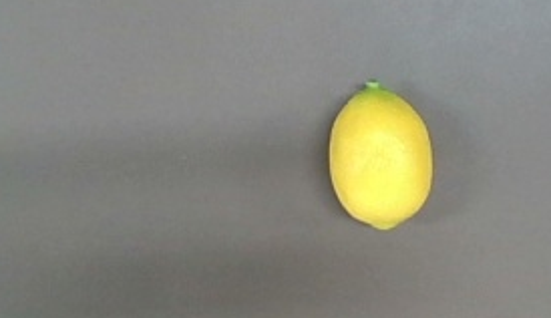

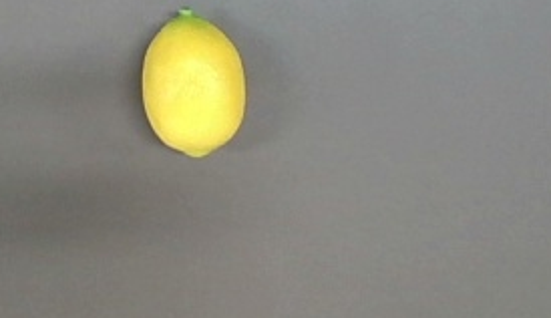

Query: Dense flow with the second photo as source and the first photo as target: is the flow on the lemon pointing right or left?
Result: Right.
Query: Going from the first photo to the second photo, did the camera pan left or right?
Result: Right.
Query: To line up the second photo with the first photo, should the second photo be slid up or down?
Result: Down.
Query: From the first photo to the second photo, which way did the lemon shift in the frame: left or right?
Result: Left.
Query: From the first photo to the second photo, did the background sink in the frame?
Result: No.
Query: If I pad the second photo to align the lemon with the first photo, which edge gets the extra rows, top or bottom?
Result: Top.
